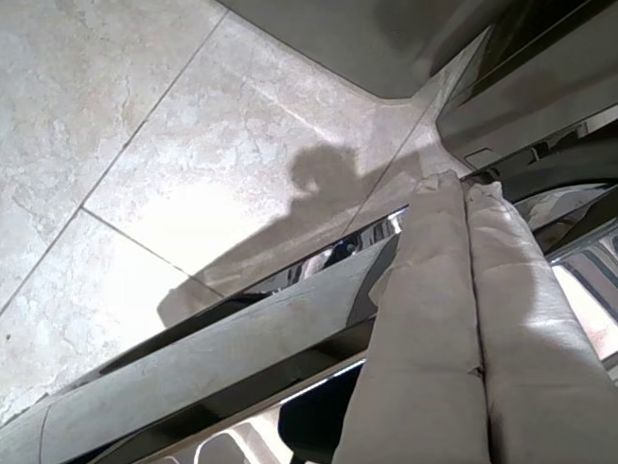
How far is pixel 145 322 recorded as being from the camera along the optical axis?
968mm

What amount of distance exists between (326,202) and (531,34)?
455mm

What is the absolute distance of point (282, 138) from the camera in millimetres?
990

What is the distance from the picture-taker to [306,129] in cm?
99.3

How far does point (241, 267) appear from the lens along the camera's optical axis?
98.0 centimetres

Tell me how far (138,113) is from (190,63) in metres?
0.109

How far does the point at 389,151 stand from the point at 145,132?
0.378 m

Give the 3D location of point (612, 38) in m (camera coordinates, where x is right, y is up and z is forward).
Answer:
(0.254, 0.163, 0.479)

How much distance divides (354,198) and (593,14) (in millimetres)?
552

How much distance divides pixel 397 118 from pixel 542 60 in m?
0.421

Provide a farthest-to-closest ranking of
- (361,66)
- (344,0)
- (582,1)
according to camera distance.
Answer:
1. (361,66)
2. (344,0)
3. (582,1)

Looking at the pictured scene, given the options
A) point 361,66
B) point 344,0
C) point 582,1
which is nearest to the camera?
point 582,1

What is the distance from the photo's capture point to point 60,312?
37.92 inches

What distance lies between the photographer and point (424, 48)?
74.3 cm

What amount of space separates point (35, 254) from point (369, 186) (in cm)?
50.6

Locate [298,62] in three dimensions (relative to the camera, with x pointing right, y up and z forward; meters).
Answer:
(-0.014, 0.272, 0.995)

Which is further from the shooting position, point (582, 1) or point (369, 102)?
point (369, 102)

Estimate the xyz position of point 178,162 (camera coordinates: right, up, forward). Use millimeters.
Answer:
(-195, 106, 979)

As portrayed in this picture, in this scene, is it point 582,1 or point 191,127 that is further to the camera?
point 191,127

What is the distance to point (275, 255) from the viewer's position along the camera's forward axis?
0.978m

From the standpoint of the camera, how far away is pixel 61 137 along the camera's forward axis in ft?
3.184

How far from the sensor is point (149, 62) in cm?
98.2
